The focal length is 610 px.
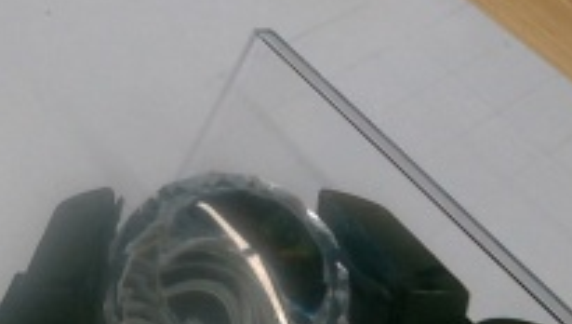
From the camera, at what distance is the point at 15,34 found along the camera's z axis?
28.9cm

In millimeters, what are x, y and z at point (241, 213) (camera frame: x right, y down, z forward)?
(-7, 8, 89)

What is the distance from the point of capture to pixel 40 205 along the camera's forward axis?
239mm

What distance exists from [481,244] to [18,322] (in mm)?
238

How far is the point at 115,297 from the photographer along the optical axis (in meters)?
0.080

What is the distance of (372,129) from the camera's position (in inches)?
11.90

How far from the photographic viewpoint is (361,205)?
0.102 meters

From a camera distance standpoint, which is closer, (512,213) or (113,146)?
(113,146)

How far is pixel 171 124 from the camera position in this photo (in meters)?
0.278

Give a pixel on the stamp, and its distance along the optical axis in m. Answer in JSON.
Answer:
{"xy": [232, 294], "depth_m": 0.084}

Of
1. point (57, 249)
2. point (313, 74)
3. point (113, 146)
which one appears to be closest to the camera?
point (57, 249)

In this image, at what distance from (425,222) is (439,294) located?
204 millimetres

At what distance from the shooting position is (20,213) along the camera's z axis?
0.235 m

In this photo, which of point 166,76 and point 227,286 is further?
point 166,76

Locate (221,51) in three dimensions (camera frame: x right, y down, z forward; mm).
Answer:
(-33, -55, 311)

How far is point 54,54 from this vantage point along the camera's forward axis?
0.288 meters

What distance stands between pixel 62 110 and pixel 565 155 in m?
0.237

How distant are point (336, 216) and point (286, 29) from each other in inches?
9.61
